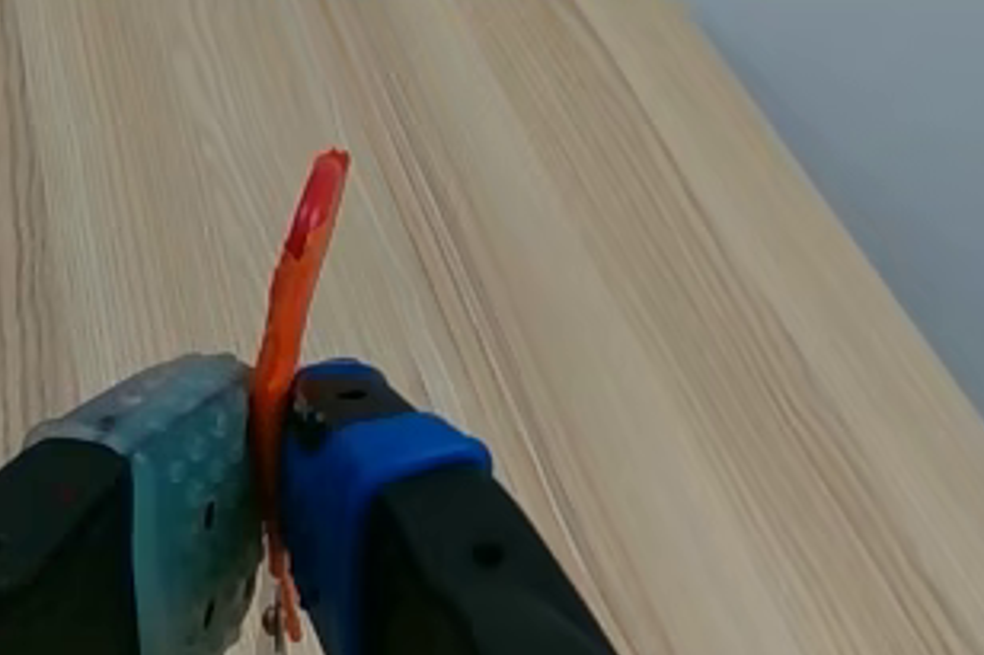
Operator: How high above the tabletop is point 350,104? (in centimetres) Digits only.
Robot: 0.0
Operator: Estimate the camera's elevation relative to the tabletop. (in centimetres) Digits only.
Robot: 38.4
